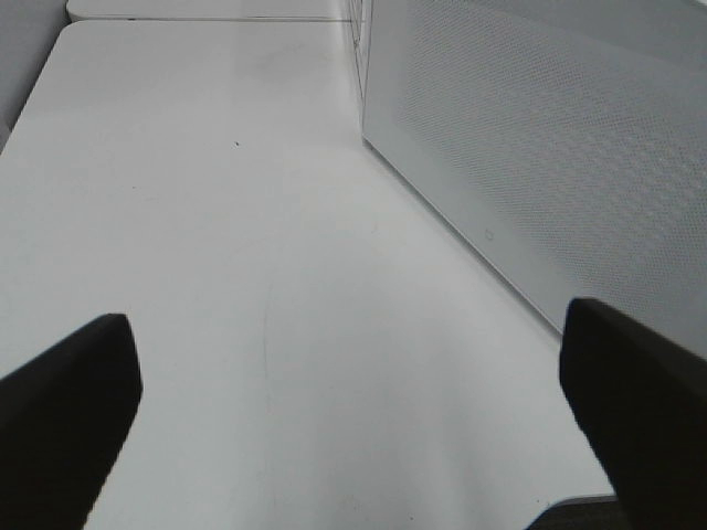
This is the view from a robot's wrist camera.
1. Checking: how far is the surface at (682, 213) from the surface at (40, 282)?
It comes to 43.7 cm.
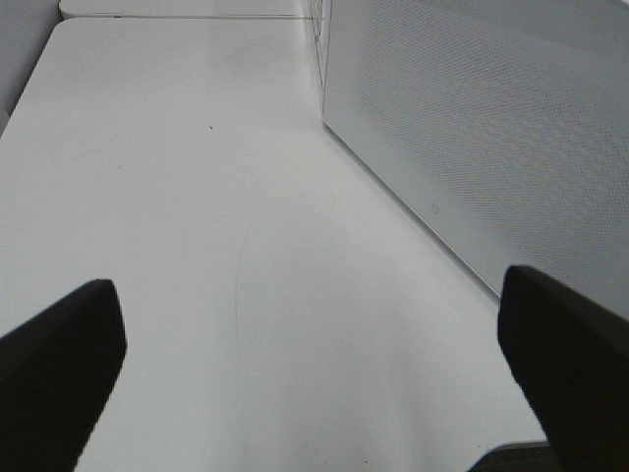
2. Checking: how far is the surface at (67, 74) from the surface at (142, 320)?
It comes to 35.7 cm.
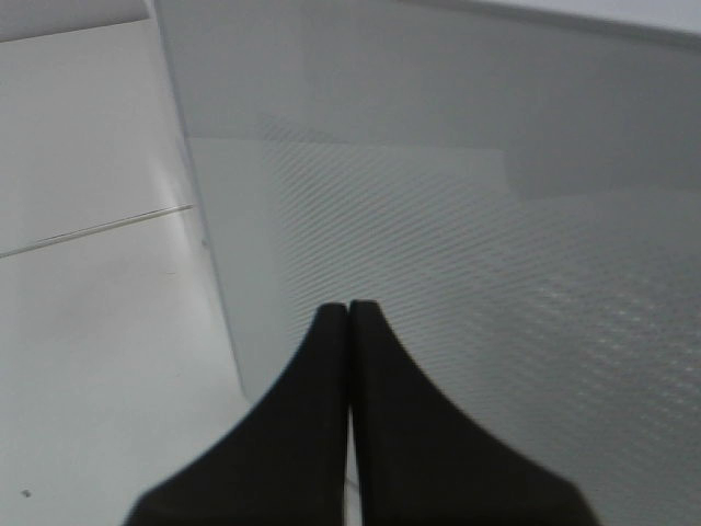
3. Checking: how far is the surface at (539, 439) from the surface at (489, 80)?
It comes to 11.7 cm.
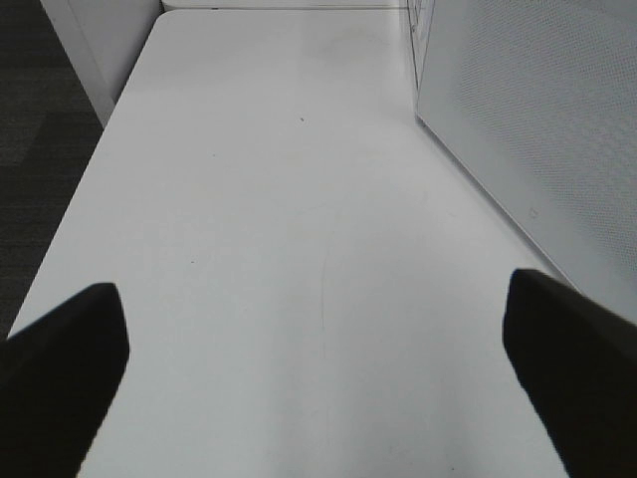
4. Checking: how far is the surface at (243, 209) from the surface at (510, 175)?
It comes to 24.2 cm.
